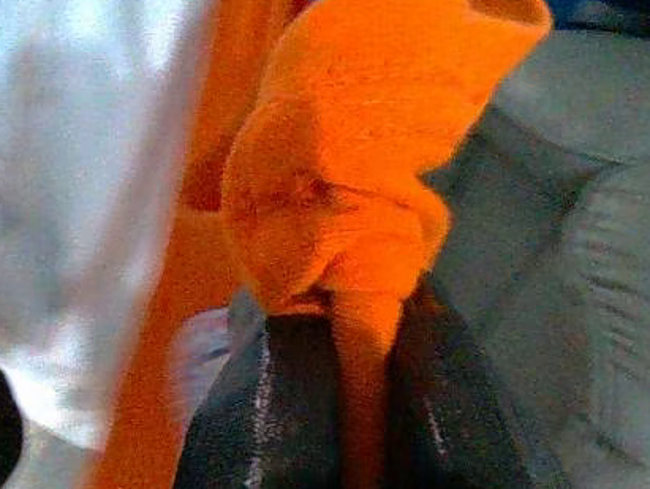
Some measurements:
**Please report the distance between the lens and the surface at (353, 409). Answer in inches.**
2.7 in

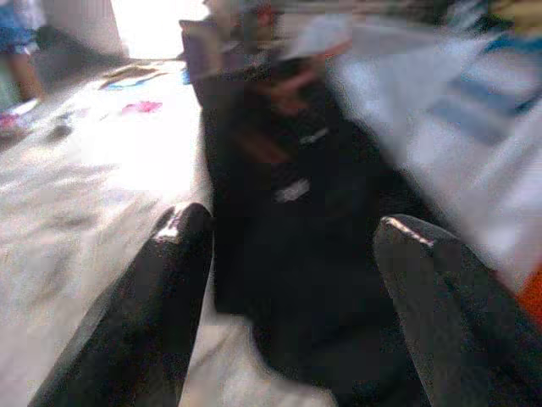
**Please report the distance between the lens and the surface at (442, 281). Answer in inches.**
2.6 in

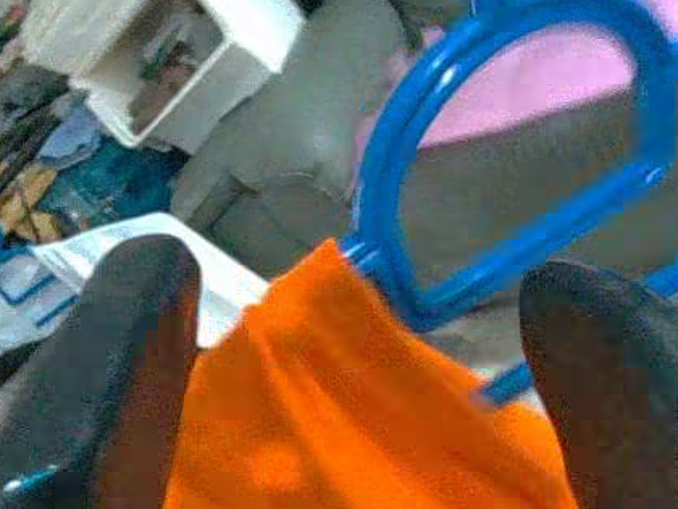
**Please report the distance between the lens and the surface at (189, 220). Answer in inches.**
47.8 in

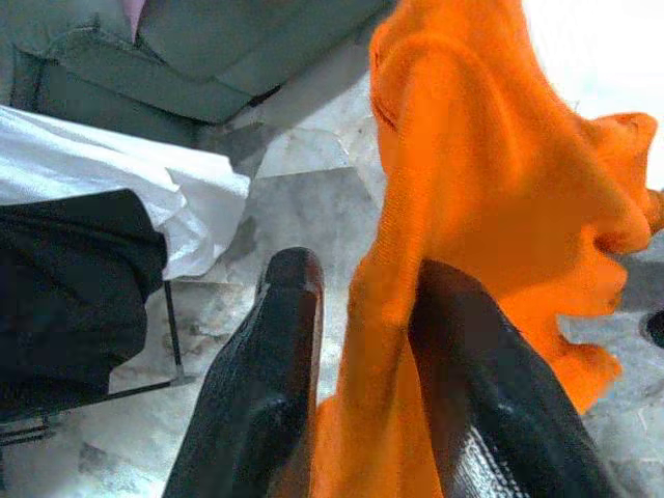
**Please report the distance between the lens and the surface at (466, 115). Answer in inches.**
3.6 in

